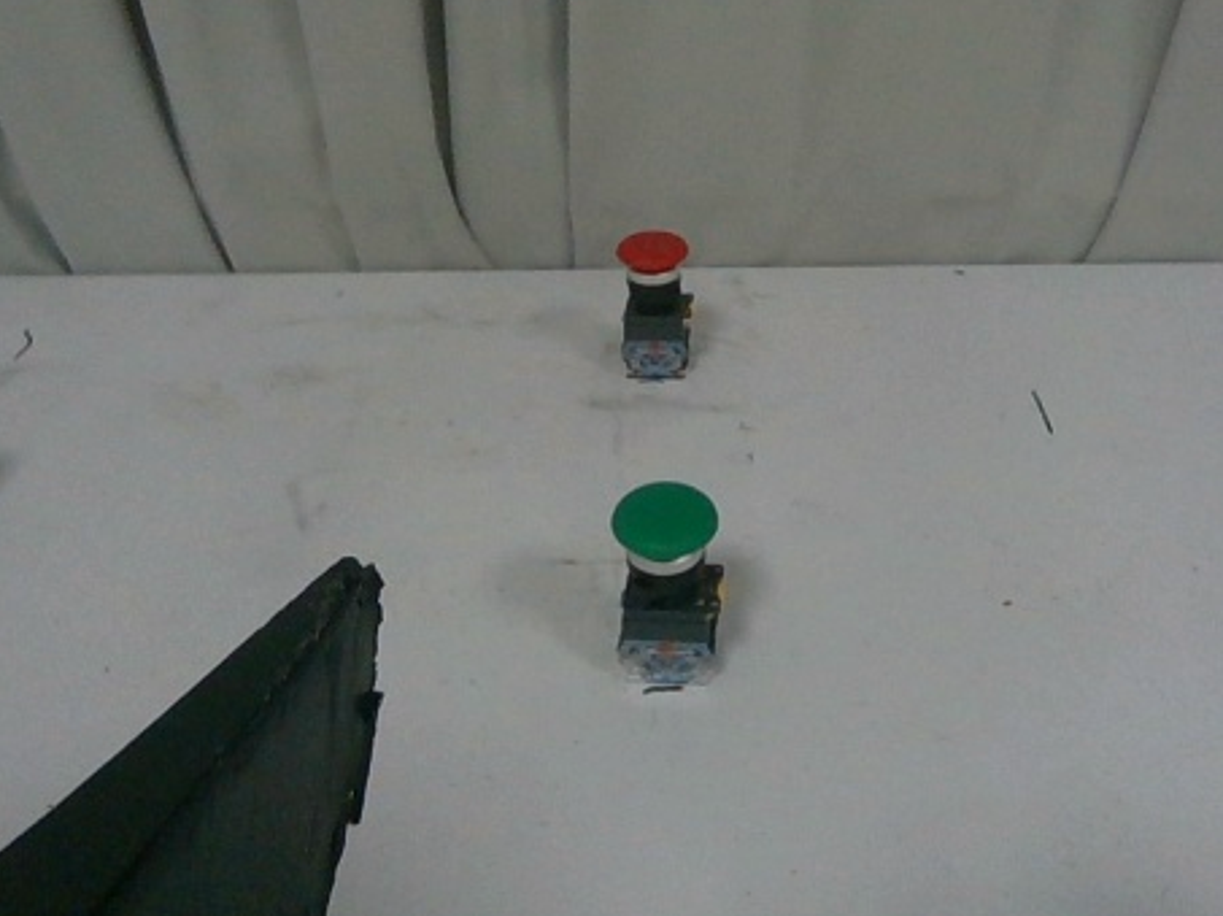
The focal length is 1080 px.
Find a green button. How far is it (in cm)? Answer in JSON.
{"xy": [665, 522], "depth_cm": 38.4}
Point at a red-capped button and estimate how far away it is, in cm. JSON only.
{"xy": [646, 252], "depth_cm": 56.6}
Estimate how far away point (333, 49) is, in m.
0.60
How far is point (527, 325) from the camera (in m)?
0.65
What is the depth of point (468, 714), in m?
0.41
